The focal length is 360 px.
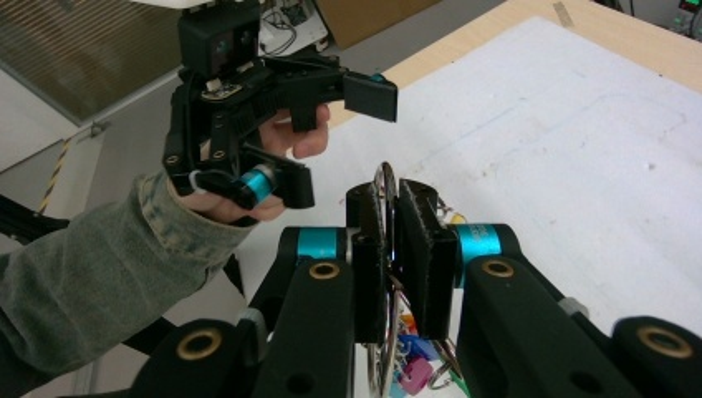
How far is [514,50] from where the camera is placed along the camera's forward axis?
0.476 m

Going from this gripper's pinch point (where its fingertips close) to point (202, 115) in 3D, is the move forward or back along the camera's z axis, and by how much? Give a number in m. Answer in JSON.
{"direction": "forward", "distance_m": 0.110}

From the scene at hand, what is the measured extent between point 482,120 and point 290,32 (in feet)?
6.250

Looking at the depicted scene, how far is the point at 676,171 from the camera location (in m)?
0.314

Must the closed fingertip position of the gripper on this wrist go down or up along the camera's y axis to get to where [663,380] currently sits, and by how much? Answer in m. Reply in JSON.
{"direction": "down", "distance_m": 0.018}

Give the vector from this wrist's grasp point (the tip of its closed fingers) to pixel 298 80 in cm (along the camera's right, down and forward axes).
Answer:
(-4.2, -8.3, 12.0)

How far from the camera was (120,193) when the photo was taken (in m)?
1.941

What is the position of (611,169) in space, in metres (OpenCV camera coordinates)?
(0.245, -0.027, 0.336)

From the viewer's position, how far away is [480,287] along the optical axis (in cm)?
6.5

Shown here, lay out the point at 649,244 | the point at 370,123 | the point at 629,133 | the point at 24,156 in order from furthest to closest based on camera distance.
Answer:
the point at 24,156 → the point at 370,123 → the point at 629,133 → the point at 649,244

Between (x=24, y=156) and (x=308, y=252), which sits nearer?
(x=308, y=252)

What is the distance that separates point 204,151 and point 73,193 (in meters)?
2.470

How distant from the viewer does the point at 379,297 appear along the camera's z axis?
0.082m

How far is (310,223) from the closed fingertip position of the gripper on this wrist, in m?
0.326

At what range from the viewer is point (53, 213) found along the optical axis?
2068 millimetres

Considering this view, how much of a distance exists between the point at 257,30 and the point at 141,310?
0.860 feet

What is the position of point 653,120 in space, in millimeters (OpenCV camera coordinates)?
(295, -76, 349)

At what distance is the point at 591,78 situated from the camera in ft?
1.325

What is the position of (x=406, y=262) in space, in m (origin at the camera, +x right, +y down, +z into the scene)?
(0.015, 0.017, 0.094)

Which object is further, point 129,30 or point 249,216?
point 129,30

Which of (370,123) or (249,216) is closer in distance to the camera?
(249,216)

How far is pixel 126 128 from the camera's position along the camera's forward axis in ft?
7.726

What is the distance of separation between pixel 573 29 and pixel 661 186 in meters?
0.265

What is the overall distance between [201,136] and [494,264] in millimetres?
192

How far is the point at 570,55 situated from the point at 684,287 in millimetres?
296

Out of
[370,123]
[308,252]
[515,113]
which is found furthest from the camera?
[370,123]

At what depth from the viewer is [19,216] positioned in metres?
1.060
